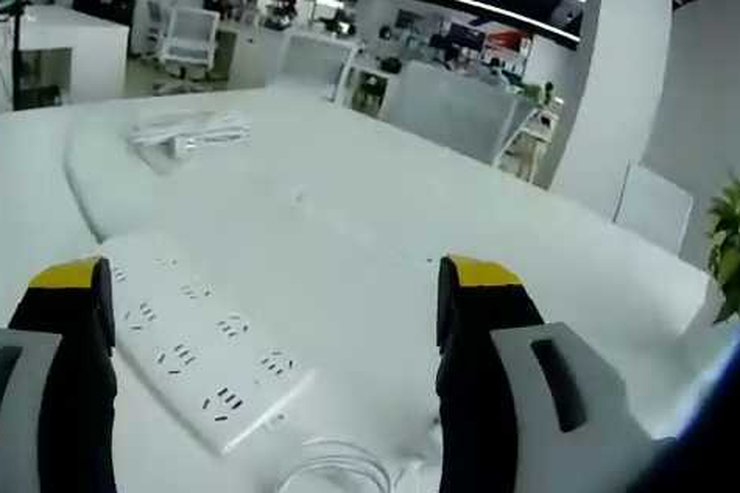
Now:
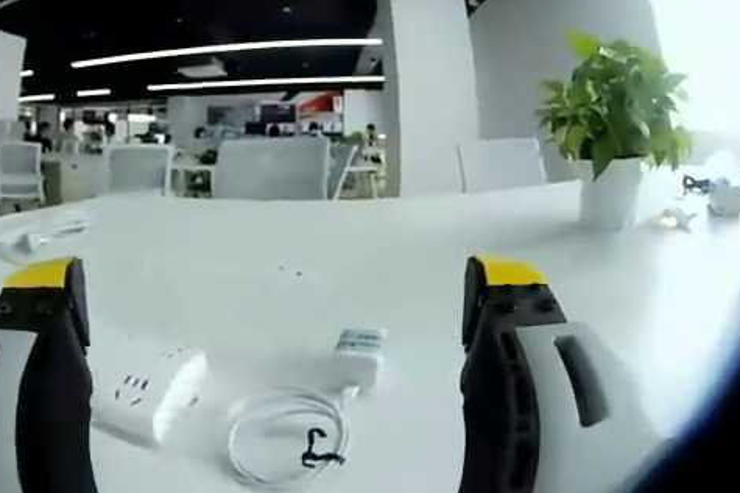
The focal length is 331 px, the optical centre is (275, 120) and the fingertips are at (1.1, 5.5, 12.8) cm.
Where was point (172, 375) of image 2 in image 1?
[270, 402]
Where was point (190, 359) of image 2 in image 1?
[297, 383]
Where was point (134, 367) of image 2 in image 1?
[235, 378]
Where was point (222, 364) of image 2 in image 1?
[325, 382]
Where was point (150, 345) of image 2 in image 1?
[262, 344]
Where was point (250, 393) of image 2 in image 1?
[333, 429]
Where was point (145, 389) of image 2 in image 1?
[236, 409]
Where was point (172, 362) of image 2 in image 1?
[276, 384]
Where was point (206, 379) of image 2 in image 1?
[302, 397]
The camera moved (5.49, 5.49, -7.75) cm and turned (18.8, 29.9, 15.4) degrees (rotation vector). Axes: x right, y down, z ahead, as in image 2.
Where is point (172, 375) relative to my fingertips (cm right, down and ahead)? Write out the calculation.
Match in image 1: (270, 402)
Lens distortion: too large to triangulate
Depth ≈ 15.7 cm
Right of the camera ≈ -6.6 cm
Down from the camera ≈ 16.3 cm
From the fingertips = (right, down, depth) - fingertips = (-6.6, 16.3, 15.7) - (1.1, 5.5, 12.8) = (-7.7, 10.8, 2.9) cm
Would closing now pinch that exact spot? no
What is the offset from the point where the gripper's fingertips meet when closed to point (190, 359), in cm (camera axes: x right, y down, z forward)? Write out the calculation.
Match in image 1: (297, 383)
Lens distortion: too large to triangulate
Depth ≈ 18.0 cm
Right of the camera ≈ -5.9 cm
Down from the camera ≈ 16.6 cm
From the fingertips = (right, down, depth) - fingertips = (-5.9, 16.6, 18.0) - (1.1, 5.5, 12.8) = (-7.0, 11.1, 5.2) cm
Would closing now pinch that exact spot? no
